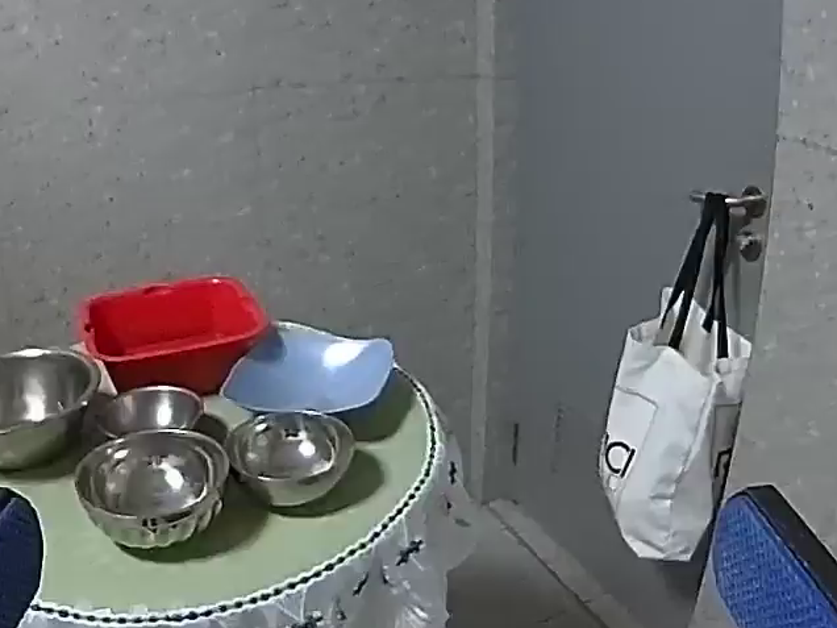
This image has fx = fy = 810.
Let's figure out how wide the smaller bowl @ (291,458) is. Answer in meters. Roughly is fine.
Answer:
Approximately 0.12 m.
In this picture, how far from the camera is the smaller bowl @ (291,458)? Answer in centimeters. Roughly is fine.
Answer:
The camera is 75 cm from the smaller bowl @ (291,458).
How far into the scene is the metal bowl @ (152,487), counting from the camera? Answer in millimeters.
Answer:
The metal bowl @ (152,487) sits about 705 mm away.
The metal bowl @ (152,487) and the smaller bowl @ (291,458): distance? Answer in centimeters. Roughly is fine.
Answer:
They're about 14 cm apart.
